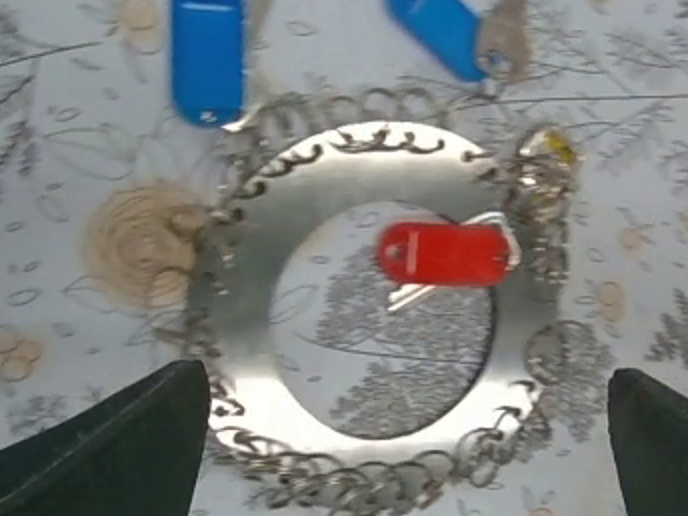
Prompt: Right or left: which direction should I push the blue tag at pixel column 209, row 17 to widen its gap from the photo's centre line?
Response: left

Prompt: Would choosing the red key at pixel column 421, row 253 be an error if the request was for whichever of the red key at pixel column 421, row 253 and the blue tag at pixel column 209, row 17 is further right in the image?
Response: no

Prompt: In a horizontally flipped, selfie-style version of this photo, is the silver key at pixel column 501, row 41 on the left or right?
Response: left

Prompt: Which way should the silver key at pixel column 501, row 41 slide to get closer to the centre of the photo, right or left?
Response: left

Prompt: If a printer prints this photo starting from its bottom edge, which of the red key at pixel column 421, row 253 or the silver key at pixel column 501, row 41 gets printed first?
Response: the red key

